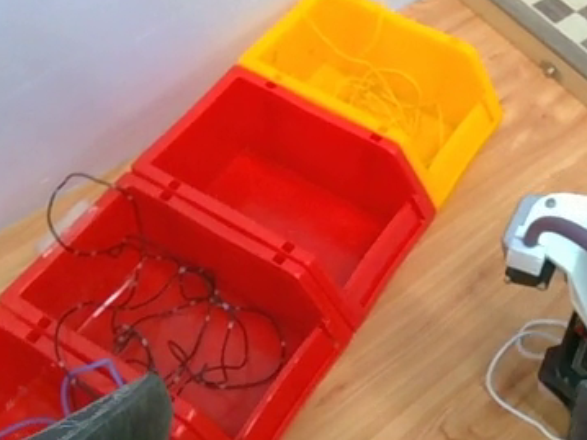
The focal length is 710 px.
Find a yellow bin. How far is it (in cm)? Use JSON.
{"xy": [383, 69], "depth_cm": 59.8}
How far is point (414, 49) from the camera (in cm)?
57.1
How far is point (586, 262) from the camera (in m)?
0.368
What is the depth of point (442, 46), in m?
0.557
